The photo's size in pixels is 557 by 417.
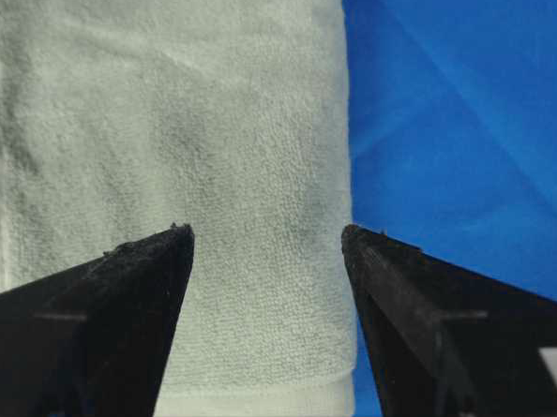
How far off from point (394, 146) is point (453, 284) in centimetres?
22.4

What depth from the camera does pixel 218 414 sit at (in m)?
0.259

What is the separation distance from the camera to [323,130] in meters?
0.273

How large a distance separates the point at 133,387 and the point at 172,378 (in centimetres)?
14.9

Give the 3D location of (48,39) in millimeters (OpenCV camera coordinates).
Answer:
(-109, -80, 289)

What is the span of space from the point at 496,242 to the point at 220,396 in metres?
0.160

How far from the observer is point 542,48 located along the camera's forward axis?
12.92 inches

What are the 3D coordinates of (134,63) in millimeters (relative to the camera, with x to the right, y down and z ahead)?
(-66, -67, 282)

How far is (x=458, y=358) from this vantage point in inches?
3.26

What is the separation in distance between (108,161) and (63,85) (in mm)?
44

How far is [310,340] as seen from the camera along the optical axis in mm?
254

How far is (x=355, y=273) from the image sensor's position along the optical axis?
141 mm

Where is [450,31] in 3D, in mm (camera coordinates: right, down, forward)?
(93, -96, 331)

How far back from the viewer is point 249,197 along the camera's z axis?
0.262 meters

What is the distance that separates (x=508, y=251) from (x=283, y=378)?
0.457 feet

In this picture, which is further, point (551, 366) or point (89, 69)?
point (89, 69)

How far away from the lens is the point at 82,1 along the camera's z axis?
288mm

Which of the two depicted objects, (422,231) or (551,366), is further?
(422,231)

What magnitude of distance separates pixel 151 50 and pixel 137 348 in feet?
0.624

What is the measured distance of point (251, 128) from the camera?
0.878 ft
